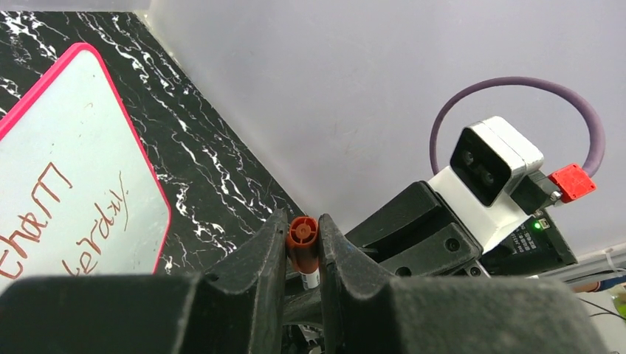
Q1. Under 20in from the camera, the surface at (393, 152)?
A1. Nope

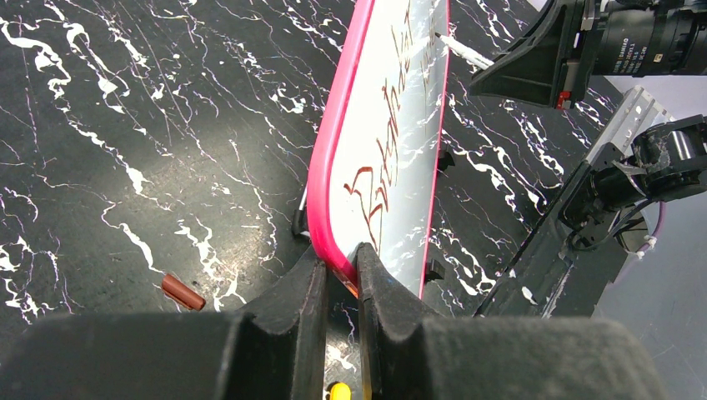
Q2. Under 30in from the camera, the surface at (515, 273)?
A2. Yep

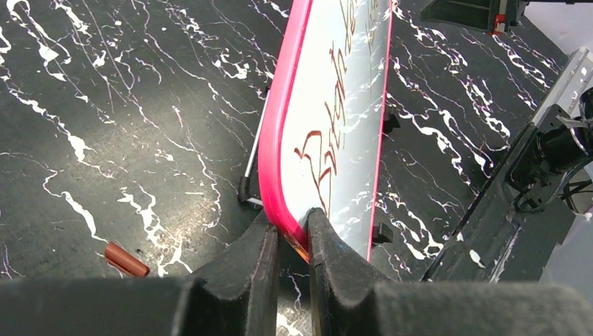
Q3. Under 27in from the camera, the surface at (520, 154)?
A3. Yep

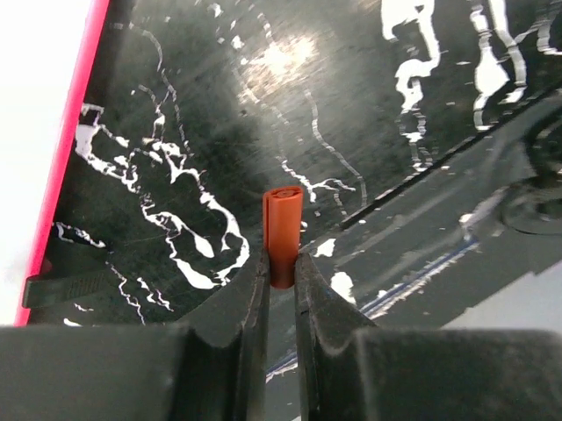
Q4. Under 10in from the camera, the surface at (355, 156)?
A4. Yep

